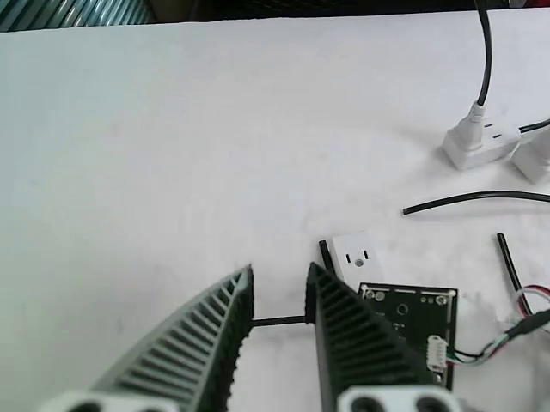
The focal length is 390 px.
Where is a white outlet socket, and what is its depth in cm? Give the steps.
Location: (354, 257)
Opposite edges: (334, 267), (375, 253)
Size in pixels = sqrt((375 - 334)^2 + (267 - 253)^2) = 43 px
Actual size ≈ 2.7 cm
Distance = focal length * actual size / size in pixels = 390 * 2.7 / 43 = 24.5 cm
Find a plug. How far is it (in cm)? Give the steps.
Location: (478, 141)
Opposite edges: (457, 166), (498, 122)
Size in pixels = sqrt((498 - 457)^2 + (166 - 122)^2) = 60 px
Actual size ≈ 4.4 cm
Distance = focal length * actual size / size in pixels = 390 * 4.4 / 60 = 28.6 cm
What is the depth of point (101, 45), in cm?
37.9
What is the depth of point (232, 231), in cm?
26.8
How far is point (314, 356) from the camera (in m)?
0.23
